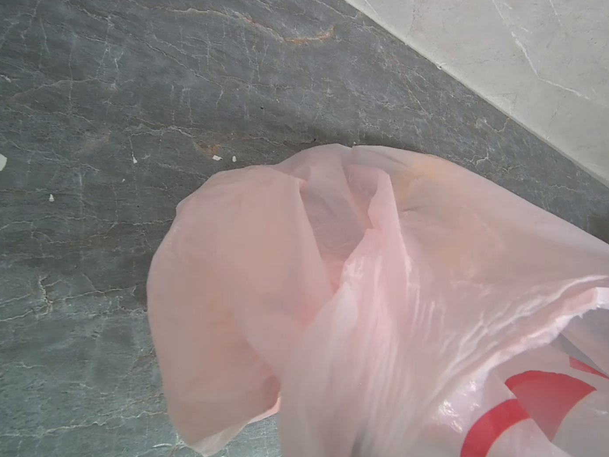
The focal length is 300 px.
**Question:** what depth is pixel <9, 225> at
[inches] Leave out the unit.
**Answer:** 8

**Question:** Is pixel <474, 121> at less than 11 inches from the camera?
**Answer:** no

**Question:** Measured from the camera, is pixel <60, 169> farther than pixel <412, 73>?
**Answer:** no

**Question:** From where this photo was taken, how far away is pixel <521, 123>? [inches] Leave out the unit.
**Answer:** 19

**Question:** Check: pixel <76, 333> nearer than 6 inches to camera?
**Answer:** no

